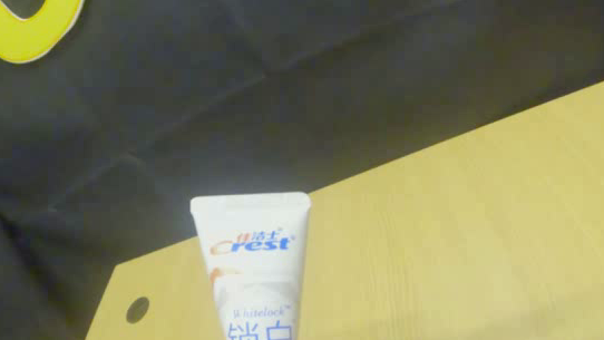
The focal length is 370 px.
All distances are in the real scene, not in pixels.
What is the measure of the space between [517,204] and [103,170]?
65.4 centimetres

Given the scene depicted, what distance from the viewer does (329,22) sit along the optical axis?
0.431 meters

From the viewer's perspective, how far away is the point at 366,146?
1.746 feet

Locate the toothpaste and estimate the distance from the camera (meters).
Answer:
[256, 292], 0.102 meters

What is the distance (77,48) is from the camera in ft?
1.562

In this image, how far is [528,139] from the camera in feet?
1.288

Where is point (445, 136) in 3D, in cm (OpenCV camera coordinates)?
(20.4, -6.1, 49.8)

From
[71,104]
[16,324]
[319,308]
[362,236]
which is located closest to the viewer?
[319,308]

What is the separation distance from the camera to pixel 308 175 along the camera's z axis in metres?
0.579

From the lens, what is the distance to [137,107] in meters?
0.539

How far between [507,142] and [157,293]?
589 millimetres

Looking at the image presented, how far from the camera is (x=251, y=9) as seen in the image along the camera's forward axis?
1.419 ft

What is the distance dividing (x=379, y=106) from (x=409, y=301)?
30.0 centimetres

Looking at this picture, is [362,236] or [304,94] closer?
[362,236]

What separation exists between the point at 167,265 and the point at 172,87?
1.165 feet

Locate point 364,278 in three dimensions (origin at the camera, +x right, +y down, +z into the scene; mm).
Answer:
(65, 118, 345)

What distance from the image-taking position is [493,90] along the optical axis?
444mm

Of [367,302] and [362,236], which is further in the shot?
[362,236]
